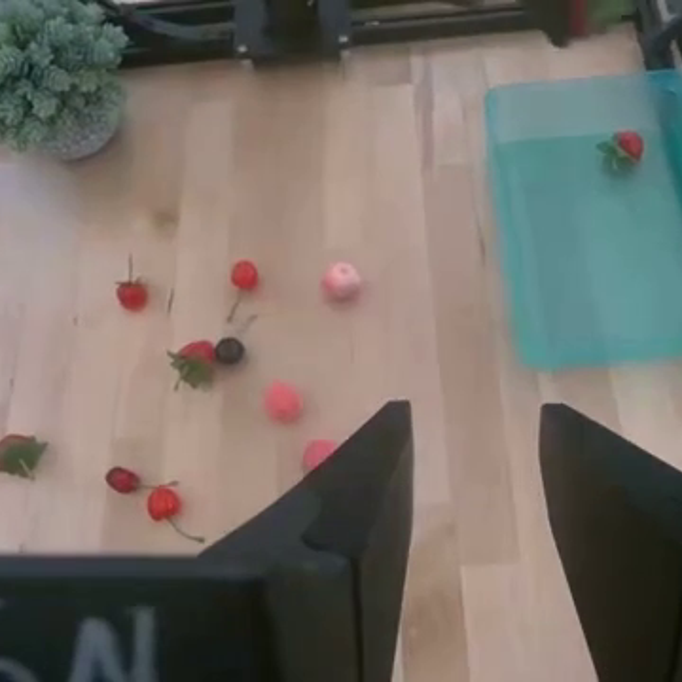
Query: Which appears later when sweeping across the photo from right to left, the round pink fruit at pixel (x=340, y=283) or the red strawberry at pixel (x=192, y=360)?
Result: The red strawberry
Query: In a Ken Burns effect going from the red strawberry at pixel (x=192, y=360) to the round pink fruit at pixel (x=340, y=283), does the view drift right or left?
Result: Right
